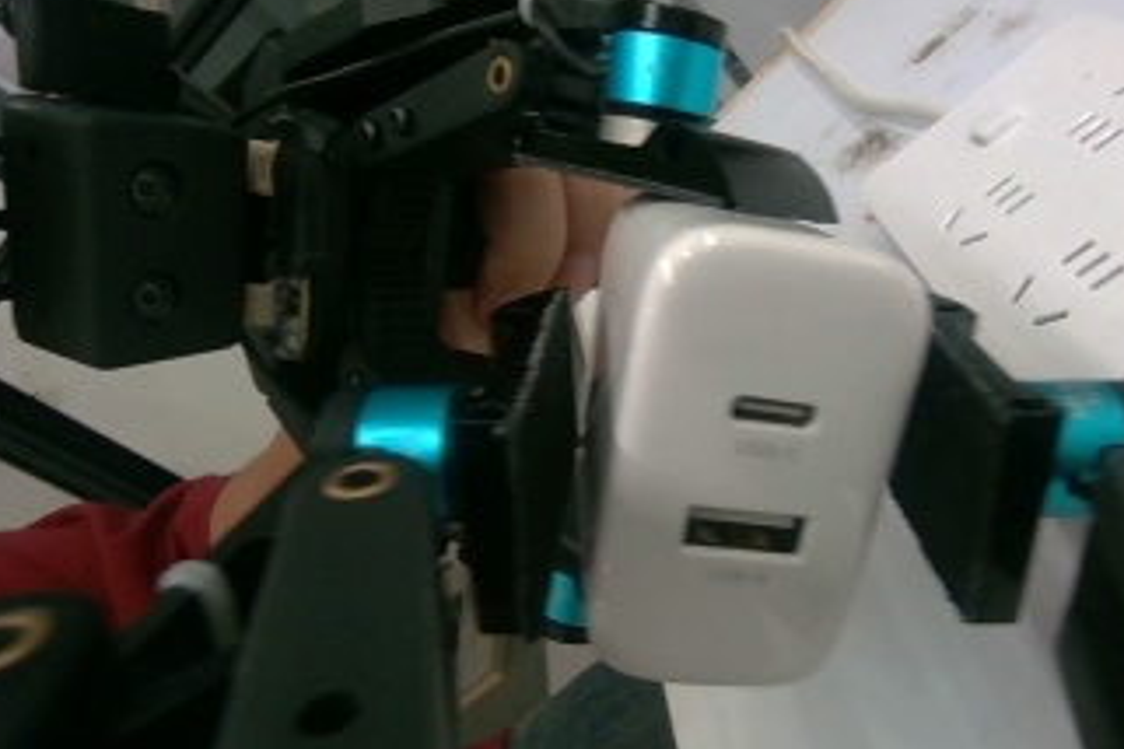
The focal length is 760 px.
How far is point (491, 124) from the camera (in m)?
0.12
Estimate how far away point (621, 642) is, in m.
0.10
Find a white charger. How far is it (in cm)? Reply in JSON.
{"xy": [765, 323], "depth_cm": 8.5}
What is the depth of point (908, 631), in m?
0.18
